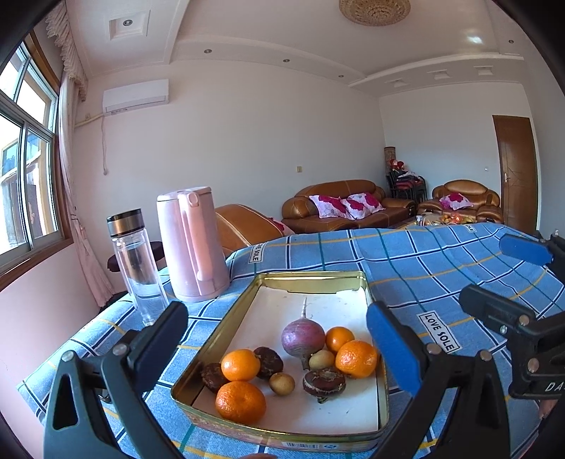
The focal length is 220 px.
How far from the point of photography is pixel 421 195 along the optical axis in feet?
11.03

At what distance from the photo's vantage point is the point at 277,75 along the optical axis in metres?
2.51

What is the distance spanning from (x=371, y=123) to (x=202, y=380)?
477.6 cm

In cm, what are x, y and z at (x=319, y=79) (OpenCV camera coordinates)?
(73.0, -275.7, 287.9)

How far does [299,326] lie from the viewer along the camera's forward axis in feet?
0.77

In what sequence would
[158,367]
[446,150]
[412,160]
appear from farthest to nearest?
[412,160] > [446,150] > [158,367]

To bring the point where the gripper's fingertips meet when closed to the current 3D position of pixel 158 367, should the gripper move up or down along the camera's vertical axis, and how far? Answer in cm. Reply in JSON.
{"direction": "down", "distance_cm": 1.8}

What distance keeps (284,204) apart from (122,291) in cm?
231.5

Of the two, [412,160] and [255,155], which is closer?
[255,155]

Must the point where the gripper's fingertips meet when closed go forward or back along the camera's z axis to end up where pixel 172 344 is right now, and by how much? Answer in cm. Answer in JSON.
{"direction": "back", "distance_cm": 4.6}

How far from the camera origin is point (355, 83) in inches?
121.98

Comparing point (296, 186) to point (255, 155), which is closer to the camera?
point (255, 155)

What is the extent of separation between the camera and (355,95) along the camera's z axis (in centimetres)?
335.3

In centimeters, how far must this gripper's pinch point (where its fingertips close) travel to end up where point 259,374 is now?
13.2

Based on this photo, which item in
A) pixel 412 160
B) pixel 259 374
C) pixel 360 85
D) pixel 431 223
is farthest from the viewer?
pixel 412 160

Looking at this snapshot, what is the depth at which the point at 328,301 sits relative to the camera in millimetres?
353

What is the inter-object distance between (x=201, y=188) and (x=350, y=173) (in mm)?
3569

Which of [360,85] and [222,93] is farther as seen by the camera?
[360,85]

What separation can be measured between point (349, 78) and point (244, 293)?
4.28 m

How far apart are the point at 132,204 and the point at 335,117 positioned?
3.33 m

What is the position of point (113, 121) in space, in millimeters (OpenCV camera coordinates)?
(-1807, -1327, 1605)

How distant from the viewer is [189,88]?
1.97 meters

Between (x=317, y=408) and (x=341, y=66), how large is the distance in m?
4.00

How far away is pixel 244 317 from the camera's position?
1.075 feet

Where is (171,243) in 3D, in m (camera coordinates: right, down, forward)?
(-0.207, 0.003, 0.392)

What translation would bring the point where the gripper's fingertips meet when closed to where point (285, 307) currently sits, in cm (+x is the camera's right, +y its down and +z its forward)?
(1.5, 7.7, 22.1)

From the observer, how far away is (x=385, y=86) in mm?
3029
